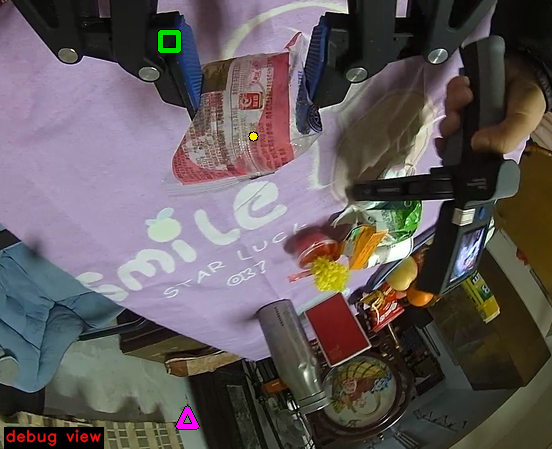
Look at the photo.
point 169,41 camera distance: 6 centimeters
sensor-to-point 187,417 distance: 130 centimeters
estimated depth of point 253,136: 9 centimeters
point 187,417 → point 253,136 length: 176 centimeters
